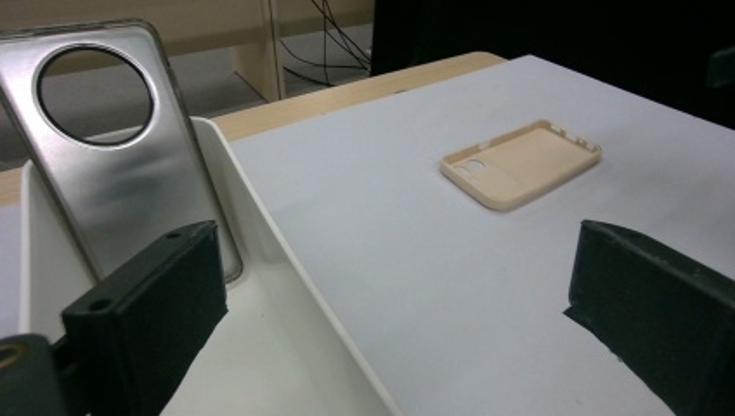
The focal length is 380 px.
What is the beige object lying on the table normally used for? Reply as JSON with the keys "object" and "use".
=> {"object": "phone case", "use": "protecting a phone from knocks and scratches"}
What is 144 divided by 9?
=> 16
camera to the spot at [54, 158] longer than camera to the spot at [305, 47]? Yes or no?
=> no
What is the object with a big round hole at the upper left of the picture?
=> A silver, clear-looking phone case
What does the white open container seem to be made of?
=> Plastic
